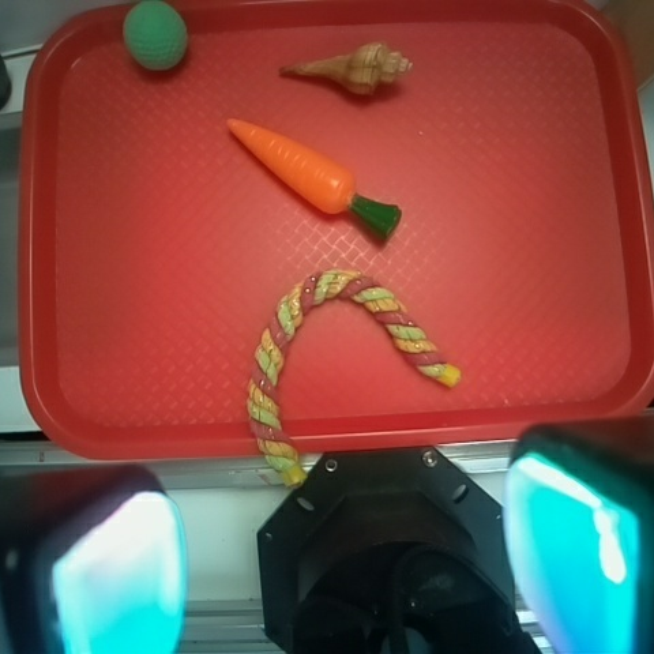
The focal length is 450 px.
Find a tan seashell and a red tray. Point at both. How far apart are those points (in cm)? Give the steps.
Tan seashell: at (353, 64), depth: about 27.1 cm
Red tray: at (616, 245), depth: about 28.8 cm
Difference in the image plane: about 20.4 cm
Depth difference = 28.8 - 27.1 = 1.7 cm
Straight-line distance = sqrt(difference in the image plane^2 + depth difference^2) = sqrt(20.4^2 + 1.7^2) = 20.5 cm
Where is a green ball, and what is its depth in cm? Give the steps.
Pixel: (154, 34)
Edges: (124, 36), (187, 36)
Span in the image = 187 - 124 = 63 px
Actual span: about 3.9 cm
Depth = focal length * actual span / span in the image = 450 * 3.9 / 63 = 27.9 cm
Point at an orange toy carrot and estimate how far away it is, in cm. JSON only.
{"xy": [307, 173], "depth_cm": 27.5}
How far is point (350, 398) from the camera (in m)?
0.277
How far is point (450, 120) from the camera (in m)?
0.293
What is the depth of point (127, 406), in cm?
27.6
